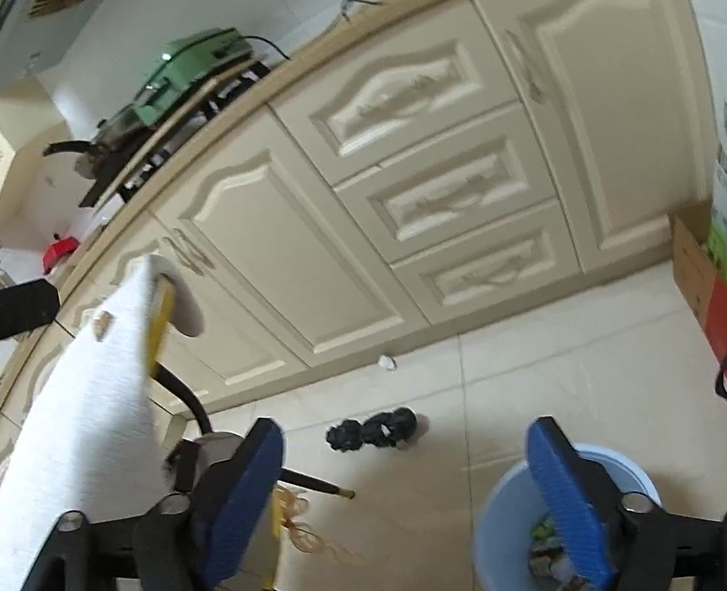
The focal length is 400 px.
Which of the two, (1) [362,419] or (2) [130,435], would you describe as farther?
(1) [362,419]

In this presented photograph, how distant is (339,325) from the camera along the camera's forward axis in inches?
41.19

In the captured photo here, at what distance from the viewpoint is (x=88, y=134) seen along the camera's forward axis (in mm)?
1286

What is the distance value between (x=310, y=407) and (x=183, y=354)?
1.506 feet

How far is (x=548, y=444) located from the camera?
89 millimetres

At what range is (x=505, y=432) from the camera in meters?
0.785

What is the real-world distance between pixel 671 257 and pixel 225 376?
1383 mm

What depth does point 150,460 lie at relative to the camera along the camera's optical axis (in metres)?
0.191

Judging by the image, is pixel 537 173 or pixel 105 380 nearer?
pixel 105 380

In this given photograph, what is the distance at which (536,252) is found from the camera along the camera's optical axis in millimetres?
825

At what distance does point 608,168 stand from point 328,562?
1.060 metres

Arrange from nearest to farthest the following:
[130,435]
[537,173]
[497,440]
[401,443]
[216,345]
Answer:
[130,435]
[537,173]
[497,440]
[401,443]
[216,345]

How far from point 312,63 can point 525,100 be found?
37.3 centimetres

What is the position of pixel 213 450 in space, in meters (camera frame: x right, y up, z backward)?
(-0.226, -0.223, -0.529)

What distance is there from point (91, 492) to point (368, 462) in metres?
0.850

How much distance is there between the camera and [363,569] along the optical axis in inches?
28.72

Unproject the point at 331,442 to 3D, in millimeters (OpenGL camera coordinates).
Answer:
(-87, -376, -976)

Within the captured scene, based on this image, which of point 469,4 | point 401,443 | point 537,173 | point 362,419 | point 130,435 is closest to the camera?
point 130,435

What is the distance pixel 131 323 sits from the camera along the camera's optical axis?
0.271m

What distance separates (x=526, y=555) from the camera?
1.710 feet

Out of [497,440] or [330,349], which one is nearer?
[497,440]

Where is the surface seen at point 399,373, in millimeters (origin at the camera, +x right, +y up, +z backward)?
(99, -214, -1078)

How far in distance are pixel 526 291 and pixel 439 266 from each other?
0.230 meters
